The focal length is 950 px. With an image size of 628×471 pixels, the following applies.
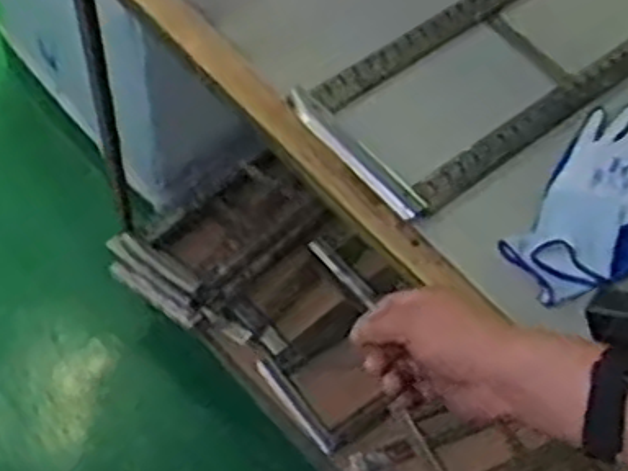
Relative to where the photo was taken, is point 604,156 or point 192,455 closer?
point 604,156

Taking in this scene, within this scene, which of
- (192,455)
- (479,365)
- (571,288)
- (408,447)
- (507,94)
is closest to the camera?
(479,365)

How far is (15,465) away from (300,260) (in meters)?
0.586

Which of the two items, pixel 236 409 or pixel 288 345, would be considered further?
pixel 236 409

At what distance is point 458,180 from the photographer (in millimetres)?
908

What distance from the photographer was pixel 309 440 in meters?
1.496

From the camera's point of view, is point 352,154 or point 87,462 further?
point 87,462

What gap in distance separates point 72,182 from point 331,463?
2.521 ft

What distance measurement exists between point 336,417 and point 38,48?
34.95 inches

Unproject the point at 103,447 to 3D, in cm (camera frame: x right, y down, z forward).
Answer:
(-35.9, 36.2, 161.4)

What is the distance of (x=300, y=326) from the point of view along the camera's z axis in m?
1.589

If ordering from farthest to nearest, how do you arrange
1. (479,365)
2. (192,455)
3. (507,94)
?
(192,455) > (507,94) > (479,365)

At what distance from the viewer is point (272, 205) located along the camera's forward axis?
1.668 meters

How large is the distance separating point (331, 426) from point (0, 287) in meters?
0.690

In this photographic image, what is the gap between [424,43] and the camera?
1.002 metres

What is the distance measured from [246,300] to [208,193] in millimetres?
214

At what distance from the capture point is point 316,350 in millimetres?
1545

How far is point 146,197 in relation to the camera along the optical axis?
167.3 centimetres

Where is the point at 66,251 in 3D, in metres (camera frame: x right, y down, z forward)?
(-0.465, 0.029, 1.771)

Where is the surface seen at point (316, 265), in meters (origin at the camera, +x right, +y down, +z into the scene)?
(0.004, 0.051, 1.611)

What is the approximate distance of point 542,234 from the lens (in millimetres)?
869

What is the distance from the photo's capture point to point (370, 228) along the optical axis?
0.904 metres

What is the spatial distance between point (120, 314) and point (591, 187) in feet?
3.472
